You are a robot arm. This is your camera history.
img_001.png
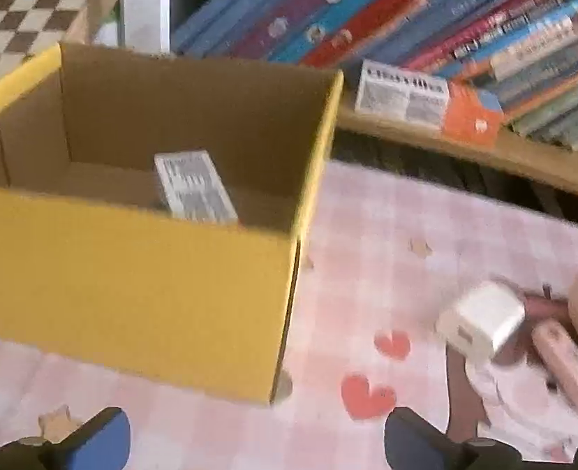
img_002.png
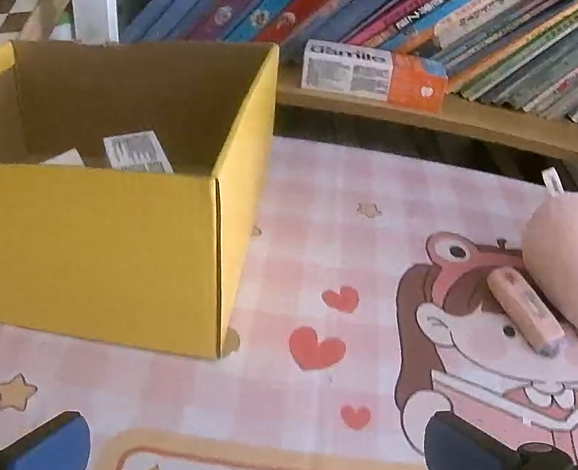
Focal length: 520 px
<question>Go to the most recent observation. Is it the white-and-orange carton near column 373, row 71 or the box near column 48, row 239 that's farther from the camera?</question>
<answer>white-and-orange carton</answer>
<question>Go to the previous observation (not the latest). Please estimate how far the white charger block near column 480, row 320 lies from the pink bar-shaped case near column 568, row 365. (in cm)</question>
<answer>7</answer>
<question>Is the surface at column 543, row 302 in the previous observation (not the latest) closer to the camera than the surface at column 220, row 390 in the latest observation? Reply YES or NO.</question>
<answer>NO</answer>
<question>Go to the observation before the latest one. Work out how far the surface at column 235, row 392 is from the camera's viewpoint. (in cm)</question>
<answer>28</answer>
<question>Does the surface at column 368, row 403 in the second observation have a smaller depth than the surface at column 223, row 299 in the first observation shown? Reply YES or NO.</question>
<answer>NO</answer>
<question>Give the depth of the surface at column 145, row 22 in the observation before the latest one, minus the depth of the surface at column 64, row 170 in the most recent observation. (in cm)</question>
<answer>24</answer>
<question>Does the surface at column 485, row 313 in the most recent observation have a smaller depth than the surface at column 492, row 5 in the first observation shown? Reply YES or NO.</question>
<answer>YES</answer>
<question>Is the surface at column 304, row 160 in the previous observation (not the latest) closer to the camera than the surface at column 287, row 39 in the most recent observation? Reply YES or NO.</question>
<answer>YES</answer>
